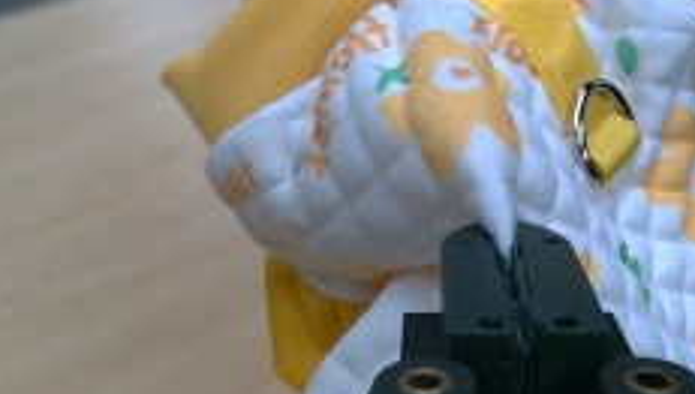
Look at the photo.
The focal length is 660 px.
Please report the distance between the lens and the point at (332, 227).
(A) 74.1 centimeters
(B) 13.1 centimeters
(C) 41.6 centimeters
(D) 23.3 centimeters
B
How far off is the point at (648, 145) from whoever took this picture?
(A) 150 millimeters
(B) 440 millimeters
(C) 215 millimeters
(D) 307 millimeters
A
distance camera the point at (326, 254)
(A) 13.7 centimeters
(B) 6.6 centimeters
A
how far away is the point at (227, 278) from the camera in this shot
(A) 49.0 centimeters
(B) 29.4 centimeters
B
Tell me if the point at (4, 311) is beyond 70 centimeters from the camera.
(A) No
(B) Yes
A
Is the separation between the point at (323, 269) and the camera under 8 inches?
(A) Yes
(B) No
A
